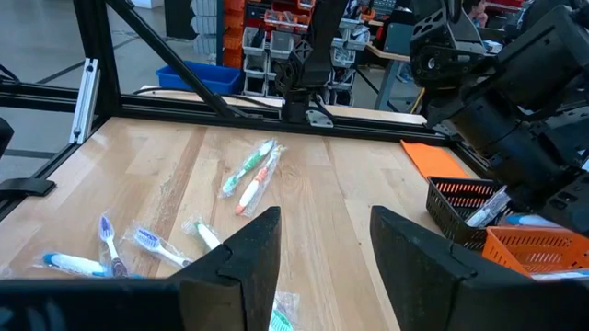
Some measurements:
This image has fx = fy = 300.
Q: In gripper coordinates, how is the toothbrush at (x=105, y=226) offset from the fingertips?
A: left: 22.5 cm; down: 12.4 cm; forward: 18.9 cm
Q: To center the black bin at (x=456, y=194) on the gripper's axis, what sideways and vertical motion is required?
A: right: 24.3 cm; down: 14.9 cm
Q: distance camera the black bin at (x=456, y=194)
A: about 46.5 cm
